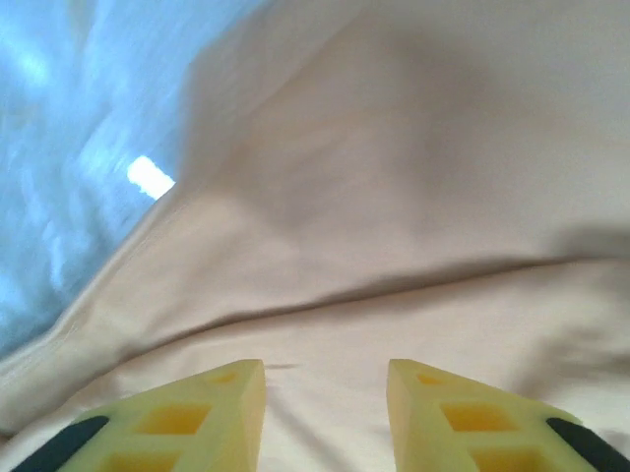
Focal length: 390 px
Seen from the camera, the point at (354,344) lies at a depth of 5 inches.
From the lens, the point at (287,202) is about 4 inches away.
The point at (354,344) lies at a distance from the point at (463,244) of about 2 inches.
